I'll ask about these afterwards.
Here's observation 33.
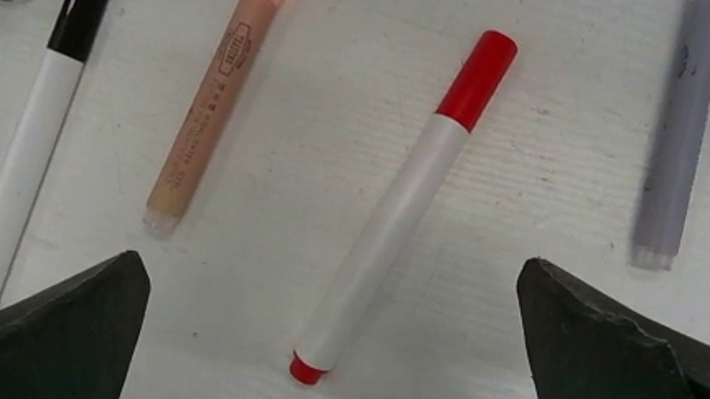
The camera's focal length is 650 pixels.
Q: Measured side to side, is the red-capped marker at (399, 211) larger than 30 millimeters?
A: no
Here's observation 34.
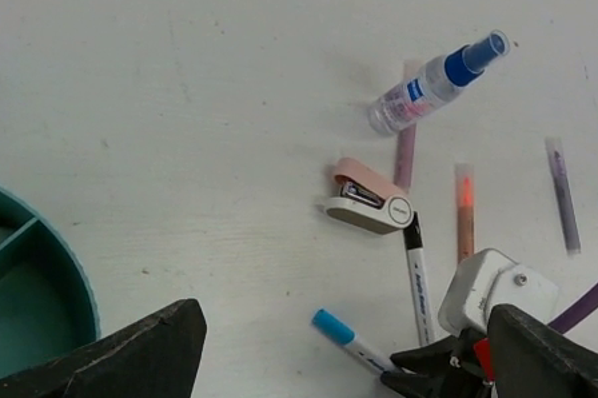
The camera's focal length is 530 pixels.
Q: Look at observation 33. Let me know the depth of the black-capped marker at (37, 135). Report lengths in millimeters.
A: Roughly 211 millimeters from the viewpoint.
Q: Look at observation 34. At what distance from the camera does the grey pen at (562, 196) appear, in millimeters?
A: Roughly 528 millimeters from the viewpoint.
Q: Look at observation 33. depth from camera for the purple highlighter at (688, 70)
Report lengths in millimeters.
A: It's about 189 millimeters away.
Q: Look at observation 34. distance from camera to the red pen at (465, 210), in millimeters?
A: 455 millimeters.
